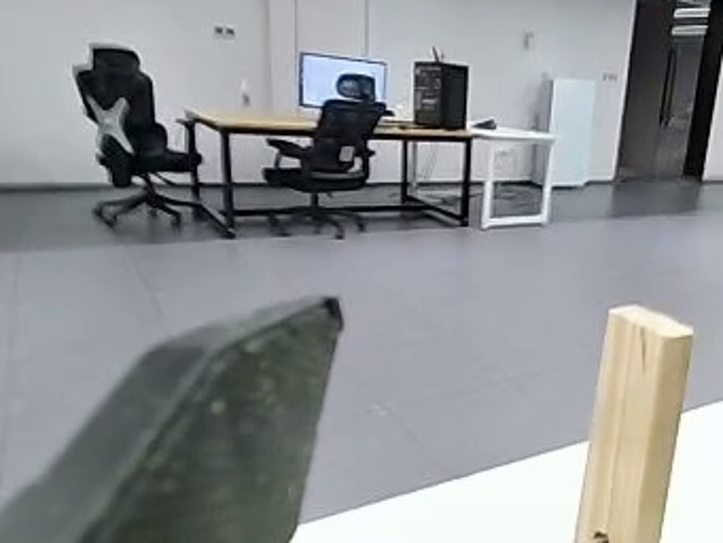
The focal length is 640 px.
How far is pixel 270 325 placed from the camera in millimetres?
82

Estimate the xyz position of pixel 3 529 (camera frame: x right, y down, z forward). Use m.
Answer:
(-0.027, 0.020, 0.056)

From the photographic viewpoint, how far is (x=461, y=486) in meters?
0.495

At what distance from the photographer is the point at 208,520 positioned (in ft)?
0.223

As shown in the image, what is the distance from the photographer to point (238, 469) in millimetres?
73

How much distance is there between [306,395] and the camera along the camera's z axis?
0.090 metres

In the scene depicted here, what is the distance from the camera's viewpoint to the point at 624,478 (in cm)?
18.4

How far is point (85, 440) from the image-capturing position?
0.211 ft

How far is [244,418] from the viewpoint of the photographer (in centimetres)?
7.5

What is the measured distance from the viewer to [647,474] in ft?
0.586
